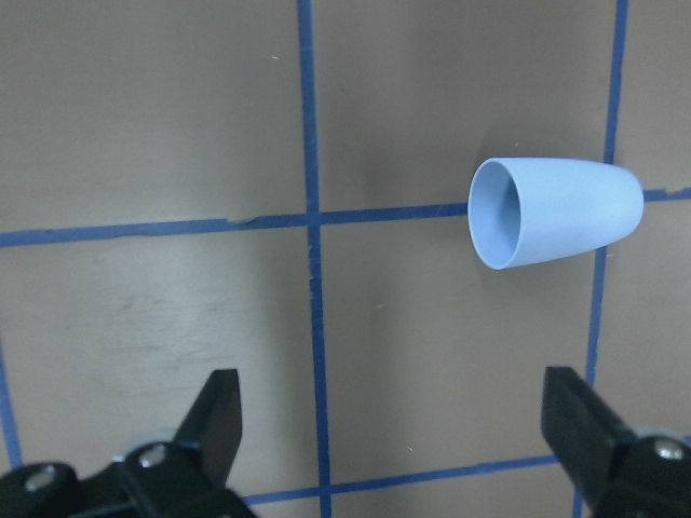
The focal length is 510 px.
What's the 3D distance pixel (443,356) to pixel (417,448)?
Answer:
86 millimetres
Please compute the straight-line distance between pixel (430,290) and pixel (433,108).
Answer:
142 millimetres
Which one is more distant from the lens: pixel (430,290) or pixel (112,51)?
Answer:
pixel (430,290)
what depth is pixel (322,363) at
Answer:
408 millimetres
Looking at this photo, what's the depth of pixel (417,448)?
Answer:
437 millimetres
Is pixel (113,54) further away from the camera than pixel (443,356)?
Answer:
no
